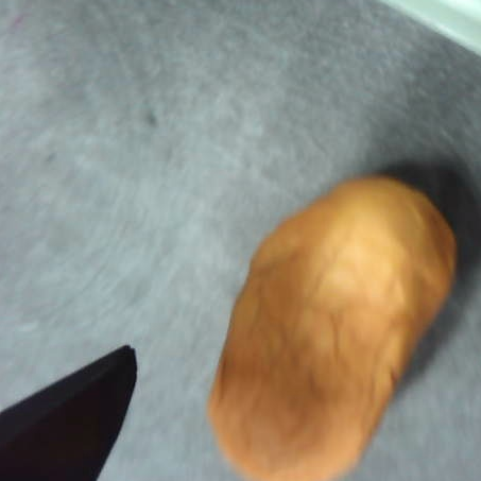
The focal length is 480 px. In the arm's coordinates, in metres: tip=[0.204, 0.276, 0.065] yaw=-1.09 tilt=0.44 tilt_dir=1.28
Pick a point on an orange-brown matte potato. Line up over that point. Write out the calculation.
Orange-brown matte potato: pixel (349, 280)
Going straight down, the gripper lands at: (316, 359)
Offset right in the image ~ 0.011 m
Offset up in the image ~ 0.023 m
Image right, in the arm's axes = (cos(yaw), sin(yaw)) = (cos(-1.09), sin(-1.09)) = (0.462, -0.887)
Image up, in the arm's axes = (-sin(yaw), cos(yaw)) = (0.887, 0.462)
Move = offset right * image right + offset up * image up = 0.011 * (0.462, -0.887) + 0.023 * (0.887, 0.462) = (0.025, 0.001) m
New position = tip + move = (0.204, 0.276) + (0.025, 0.001) = (0.229, 0.277) m
Length of the move = sqrt(0.025**2 + 0.001**2) = 0.025 m
Lined up before moving (within 0.02 m)? 0.025 >= 0.02, so no
